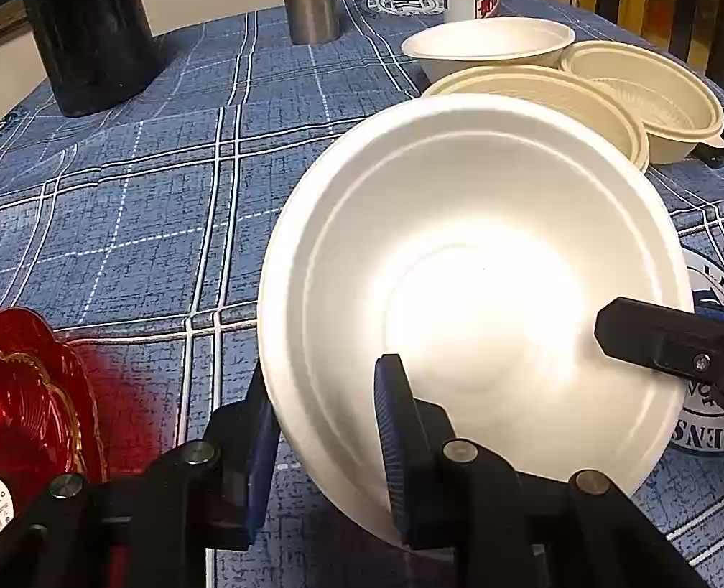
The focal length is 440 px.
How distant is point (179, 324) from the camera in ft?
0.682

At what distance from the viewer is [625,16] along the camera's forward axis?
1057mm

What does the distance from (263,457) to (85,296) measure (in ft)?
0.667

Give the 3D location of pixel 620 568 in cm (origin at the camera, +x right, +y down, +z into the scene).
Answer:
(4.1, 4.4, 5.0)

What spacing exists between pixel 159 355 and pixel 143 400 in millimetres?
26

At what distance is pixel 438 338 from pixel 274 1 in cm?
136.8

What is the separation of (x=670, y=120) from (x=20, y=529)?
45.8cm

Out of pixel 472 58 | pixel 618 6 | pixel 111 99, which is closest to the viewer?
pixel 472 58

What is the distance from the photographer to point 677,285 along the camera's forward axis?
0.117 m

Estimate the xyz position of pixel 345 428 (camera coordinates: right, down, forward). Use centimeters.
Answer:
(-0.4, 3.7, 11.7)

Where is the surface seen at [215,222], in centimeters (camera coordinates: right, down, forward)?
(-9.1, -4.4, 26.2)

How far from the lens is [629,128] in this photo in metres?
0.223

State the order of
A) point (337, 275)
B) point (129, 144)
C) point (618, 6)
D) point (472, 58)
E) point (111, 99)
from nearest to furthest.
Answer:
point (337, 275) < point (472, 58) < point (129, 144) < point (111, 99) < point (618, 6)

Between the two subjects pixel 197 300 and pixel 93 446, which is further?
pixel 197 300

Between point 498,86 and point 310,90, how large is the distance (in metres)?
0.181

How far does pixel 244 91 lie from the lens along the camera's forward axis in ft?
1.304

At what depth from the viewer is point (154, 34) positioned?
1.117m

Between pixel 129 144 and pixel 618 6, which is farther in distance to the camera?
pixel 618 6

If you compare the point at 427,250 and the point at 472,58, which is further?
the point at 472,58

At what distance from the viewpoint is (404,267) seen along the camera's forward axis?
148 mm

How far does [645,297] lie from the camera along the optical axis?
127 millimetres

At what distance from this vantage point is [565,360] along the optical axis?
0.468 feet

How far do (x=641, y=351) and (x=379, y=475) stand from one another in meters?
0.084
